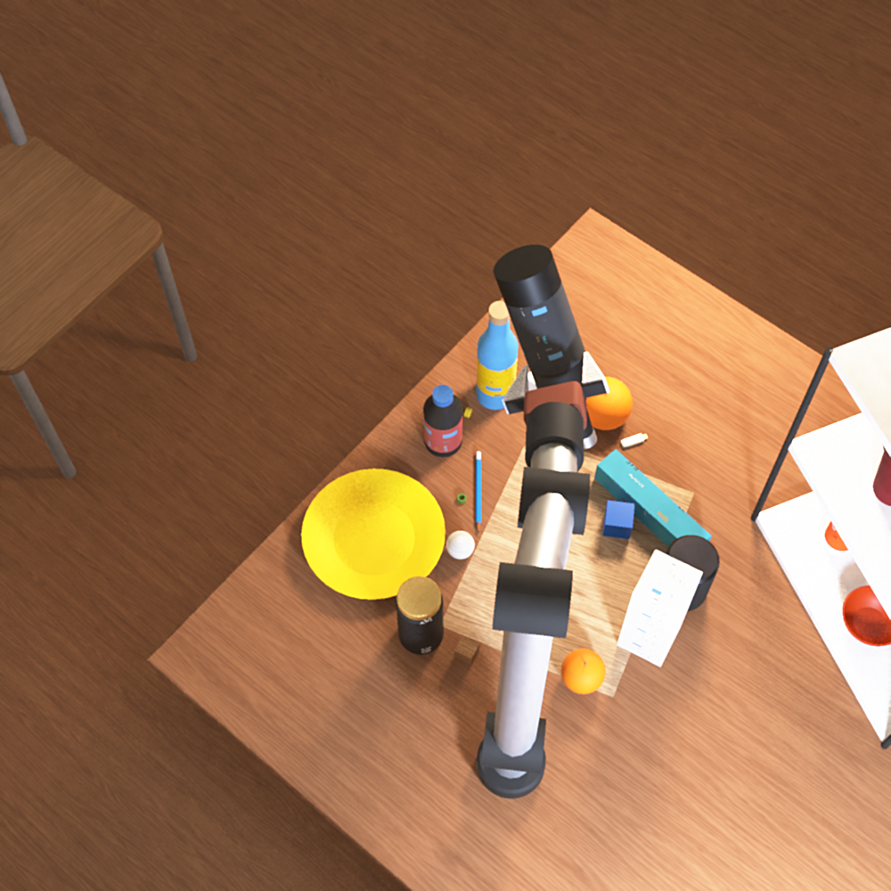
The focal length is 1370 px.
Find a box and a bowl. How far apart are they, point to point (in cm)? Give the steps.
Box: at (658, 607), depth: about 177.4 cm
Bowl: at (866, 617), depth: about 194.9 cm
Difference in the image plane: about 32.3 cm
Depth difference = 194.9 - 177.4 = 17.5 cm
Distance = sqrt(difference in the image plane^2 + depth difference^2) = sqrt(32.3^2 + 17.5^2) = 36.7 cm
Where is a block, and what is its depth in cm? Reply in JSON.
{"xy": [467, 650], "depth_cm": 191.3}
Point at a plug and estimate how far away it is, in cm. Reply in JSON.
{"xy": [633, 440], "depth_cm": 209.8}
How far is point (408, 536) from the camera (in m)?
2.03
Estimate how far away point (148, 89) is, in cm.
350.9
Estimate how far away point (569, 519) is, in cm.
152.7
